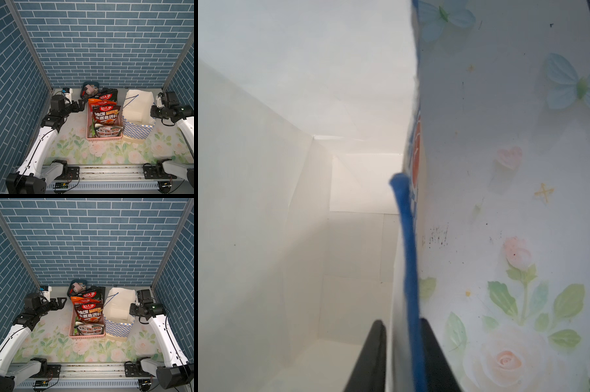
What is the depth value of the bag seen at <214, 204>? I need it in cm. Digits only. -> 18.0
how far should the hand go to the side and up or down to be in front of the bag seen at <214, 204>
I need it in cm. -> left by 14.9 and up by 0.7
